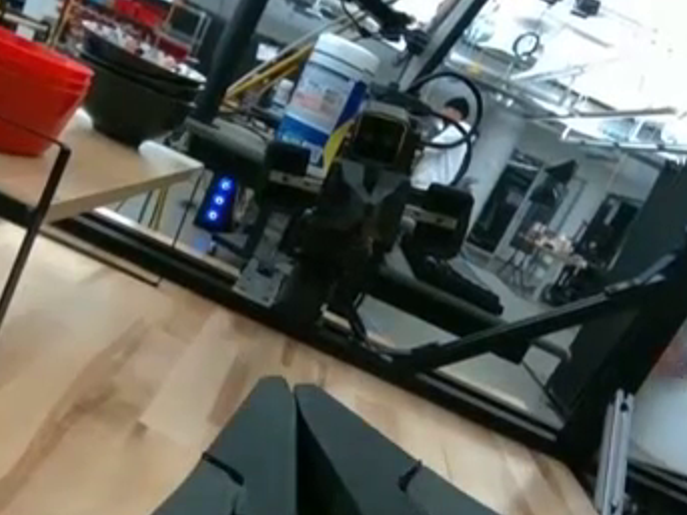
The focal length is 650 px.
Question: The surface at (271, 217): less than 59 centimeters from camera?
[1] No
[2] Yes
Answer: [1] No

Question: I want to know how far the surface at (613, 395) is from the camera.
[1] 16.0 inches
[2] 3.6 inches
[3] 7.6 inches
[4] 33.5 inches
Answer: [4] 33.5 inches

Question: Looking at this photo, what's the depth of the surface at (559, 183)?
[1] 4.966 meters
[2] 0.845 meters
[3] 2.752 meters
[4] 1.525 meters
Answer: [1] 4.966 meters

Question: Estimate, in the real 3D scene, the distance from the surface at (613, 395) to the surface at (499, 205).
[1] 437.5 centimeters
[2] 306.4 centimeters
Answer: [1] 437.5 centimeters

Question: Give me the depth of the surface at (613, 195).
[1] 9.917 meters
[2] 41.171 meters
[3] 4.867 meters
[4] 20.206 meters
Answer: [3] 4.867 meters

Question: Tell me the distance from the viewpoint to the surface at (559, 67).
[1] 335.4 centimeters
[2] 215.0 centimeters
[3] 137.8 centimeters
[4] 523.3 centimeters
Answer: [4] 523.3 centimeters

